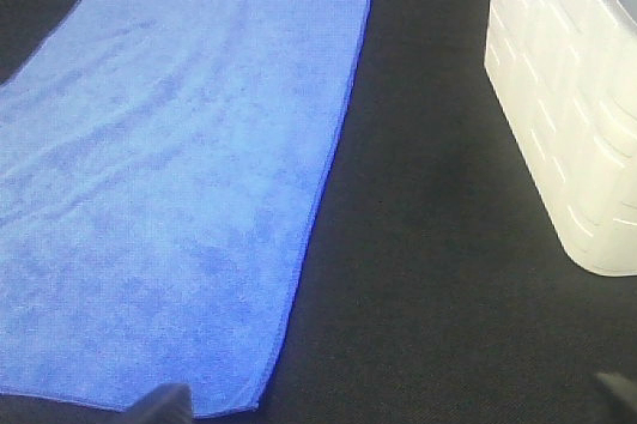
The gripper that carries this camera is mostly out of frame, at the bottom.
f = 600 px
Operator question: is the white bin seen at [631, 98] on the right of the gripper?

Yes

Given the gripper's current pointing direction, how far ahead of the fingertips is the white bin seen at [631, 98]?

About 23.8 centimetres.

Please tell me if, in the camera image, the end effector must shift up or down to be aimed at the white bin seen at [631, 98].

Up, in the image.

